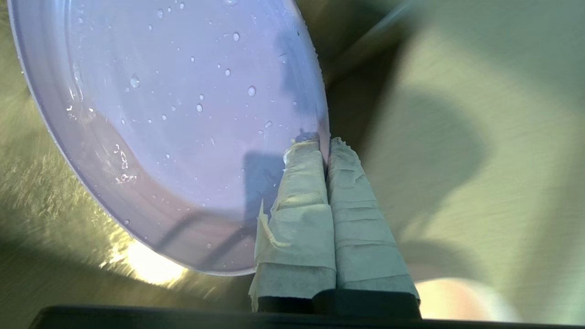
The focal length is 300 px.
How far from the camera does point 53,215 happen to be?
16.24 inches

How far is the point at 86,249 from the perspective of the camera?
1.366ft

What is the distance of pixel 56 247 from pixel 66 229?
1.10 inches

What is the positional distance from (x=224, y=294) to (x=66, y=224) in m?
0.247

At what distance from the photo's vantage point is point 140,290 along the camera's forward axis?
42.2 centimetres

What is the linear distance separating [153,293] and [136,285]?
0.088 feet

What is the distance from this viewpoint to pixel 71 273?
0.403 meters

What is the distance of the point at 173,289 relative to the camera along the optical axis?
43.4 centimetres

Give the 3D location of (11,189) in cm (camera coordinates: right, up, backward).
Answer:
(-39.5, -3.5, -40.6)

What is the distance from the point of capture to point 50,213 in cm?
41.2

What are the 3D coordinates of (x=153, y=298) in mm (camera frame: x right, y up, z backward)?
(-204, -192, -420)

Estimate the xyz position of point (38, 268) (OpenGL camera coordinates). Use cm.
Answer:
(-34.7, -14.0, -39.4)

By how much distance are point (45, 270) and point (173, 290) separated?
0.169m

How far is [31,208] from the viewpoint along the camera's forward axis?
1.340ft

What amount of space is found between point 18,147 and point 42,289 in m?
0.196

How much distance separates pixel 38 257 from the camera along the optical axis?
1.322ft

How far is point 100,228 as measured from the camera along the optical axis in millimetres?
421
